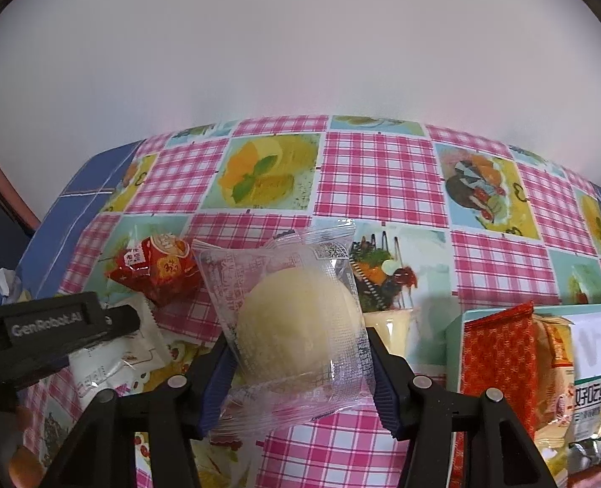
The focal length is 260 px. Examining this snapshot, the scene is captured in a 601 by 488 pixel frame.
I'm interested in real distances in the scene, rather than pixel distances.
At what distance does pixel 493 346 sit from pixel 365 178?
7.40 inches

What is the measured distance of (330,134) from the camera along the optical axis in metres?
0.287

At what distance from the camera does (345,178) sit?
24.8 centimetres

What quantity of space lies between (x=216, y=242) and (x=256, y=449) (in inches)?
6.85

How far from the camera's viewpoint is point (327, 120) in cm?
30.7

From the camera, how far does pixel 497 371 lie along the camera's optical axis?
0.110 metres

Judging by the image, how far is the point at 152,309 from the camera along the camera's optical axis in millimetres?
195

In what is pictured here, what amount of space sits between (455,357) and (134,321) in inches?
8.06

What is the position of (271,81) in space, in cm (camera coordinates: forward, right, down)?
(29.4, -3.7, -21.7)

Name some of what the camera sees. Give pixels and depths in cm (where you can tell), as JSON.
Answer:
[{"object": "red packet", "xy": [155, 268], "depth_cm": 15.6}, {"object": "white packet", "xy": [115, 358], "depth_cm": 11.7}, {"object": "pale tray", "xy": [458, 333], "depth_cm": 12.9}, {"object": "clear-wrapped pale round cake", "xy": [292, 325]}]

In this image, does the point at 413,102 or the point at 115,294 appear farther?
the point at 413,102

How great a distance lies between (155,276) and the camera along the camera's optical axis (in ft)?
0.506

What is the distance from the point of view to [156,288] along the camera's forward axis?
157mm

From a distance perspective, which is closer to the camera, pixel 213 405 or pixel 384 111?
pixel 213 405

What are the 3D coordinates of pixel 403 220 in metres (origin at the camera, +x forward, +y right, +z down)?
(0.214, 0.090, -0.021)

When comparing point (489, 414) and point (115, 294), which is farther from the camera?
point (115, 294)

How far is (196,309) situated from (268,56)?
0.305 meters

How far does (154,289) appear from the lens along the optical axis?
15.9cm
